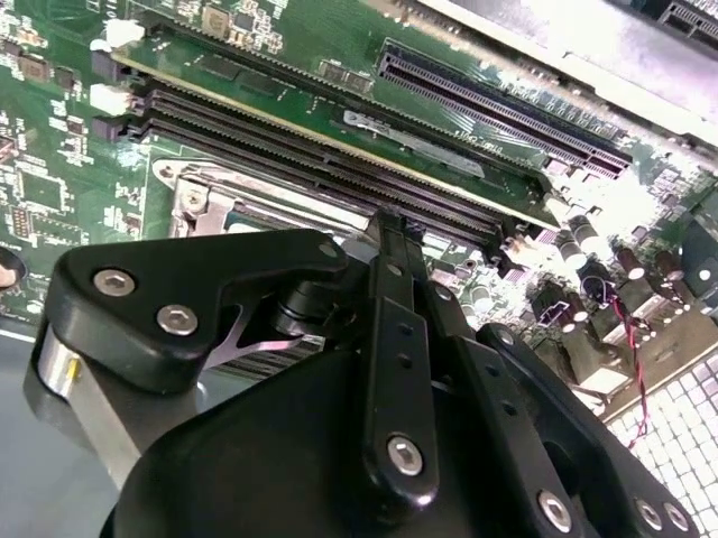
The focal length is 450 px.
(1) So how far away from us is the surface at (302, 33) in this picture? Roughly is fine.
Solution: About 0.13 m.
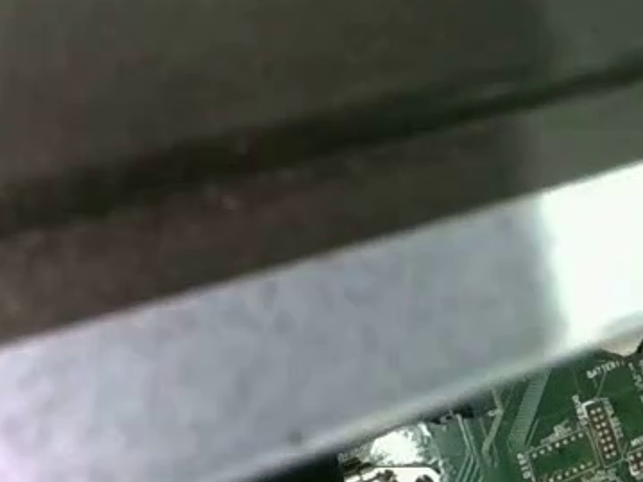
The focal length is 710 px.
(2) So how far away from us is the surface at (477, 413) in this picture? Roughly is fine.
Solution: About 0.19 m.
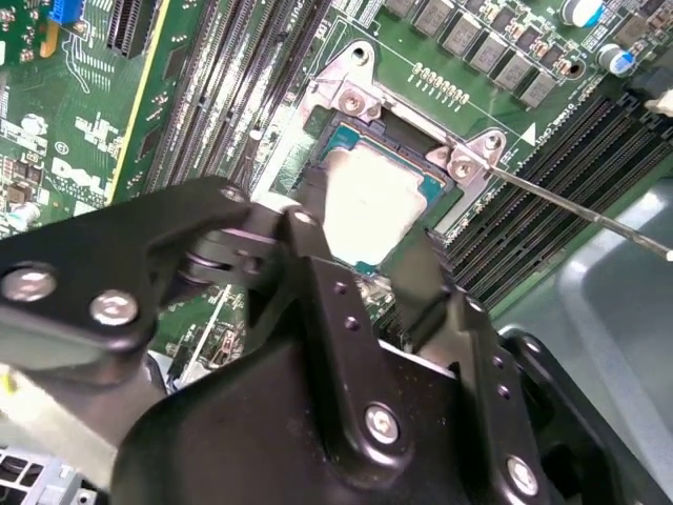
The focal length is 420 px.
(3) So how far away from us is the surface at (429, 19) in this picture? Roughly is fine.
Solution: About 0.12 m.
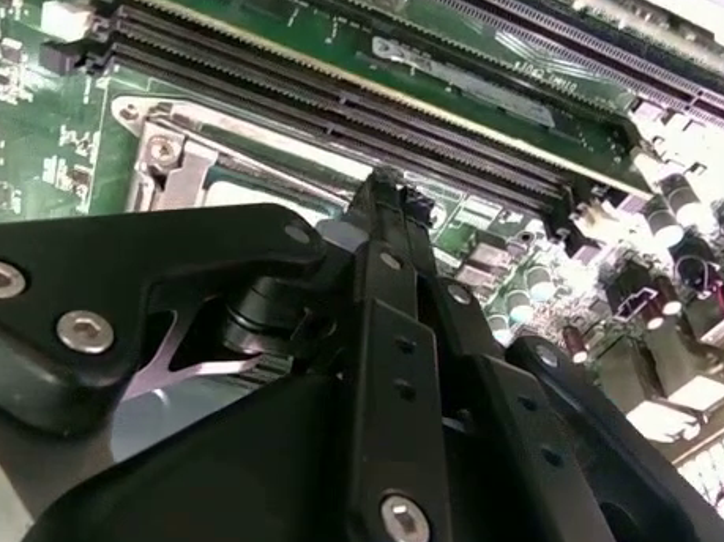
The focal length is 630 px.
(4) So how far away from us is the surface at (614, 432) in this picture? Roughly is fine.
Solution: About 0.10 m.
